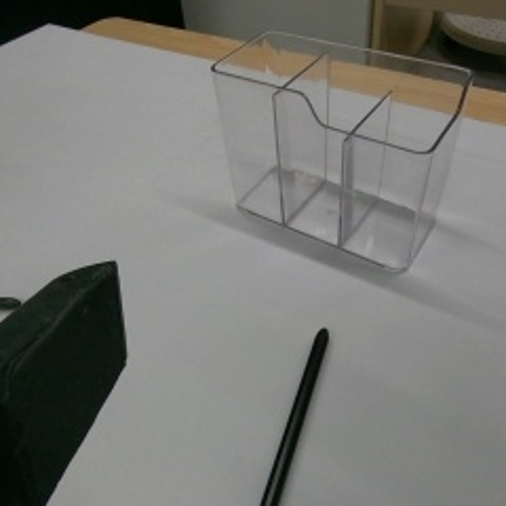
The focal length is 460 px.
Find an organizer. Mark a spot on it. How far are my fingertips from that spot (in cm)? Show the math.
Where the fingertips would meet: at (315, 279), depth ≈ 11.2 cm
Organizer: at (340, 112), depth ≈ 28.8 cm
Ahead = object depth - fingertip depth = 28.8 - 11.2 = 17.6 cm
Right of the fingertips ≈ 3.0 cm
Down from the fingertips ≈ -9.4 cm
Straight-line distance = sqrt(ahead^2 + right^2 + down^2) = sqrt(17.6^2 + 3.0^2 + (-9.4)^2) = 20.2 cm
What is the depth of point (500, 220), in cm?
29.9
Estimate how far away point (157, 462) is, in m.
0.206
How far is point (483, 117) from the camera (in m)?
0.417
